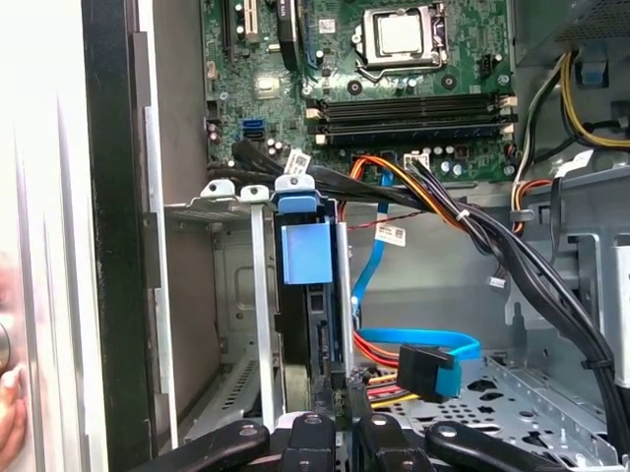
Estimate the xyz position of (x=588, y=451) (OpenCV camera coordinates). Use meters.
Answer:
(0.135, 0.103, 0.189)

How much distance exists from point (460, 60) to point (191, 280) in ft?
0.872

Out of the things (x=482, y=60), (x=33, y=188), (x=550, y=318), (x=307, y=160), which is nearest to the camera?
(x=550, y=318)

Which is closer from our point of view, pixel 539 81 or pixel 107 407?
pixel 107 407

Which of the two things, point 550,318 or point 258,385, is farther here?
point 258,385

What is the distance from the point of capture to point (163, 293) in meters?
0.163

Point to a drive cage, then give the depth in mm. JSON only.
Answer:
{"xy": [211, 295], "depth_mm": 310}

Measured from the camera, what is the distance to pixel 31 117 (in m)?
0.336

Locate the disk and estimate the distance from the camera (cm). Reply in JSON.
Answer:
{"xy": [303, 295], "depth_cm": 17.6}

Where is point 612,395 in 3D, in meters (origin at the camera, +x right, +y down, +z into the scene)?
(0.145, 0.075, 0.187)

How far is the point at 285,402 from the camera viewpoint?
0.177 m

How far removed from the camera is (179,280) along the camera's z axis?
239 millimetres

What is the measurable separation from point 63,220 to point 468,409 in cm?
35.0

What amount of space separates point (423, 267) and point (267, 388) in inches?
7.68

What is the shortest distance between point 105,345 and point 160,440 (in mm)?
46

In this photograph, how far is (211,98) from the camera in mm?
311

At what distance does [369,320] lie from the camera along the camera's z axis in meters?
0.329

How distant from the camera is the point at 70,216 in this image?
33.6 centimetres

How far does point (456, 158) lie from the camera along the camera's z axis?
30.6 centimetres
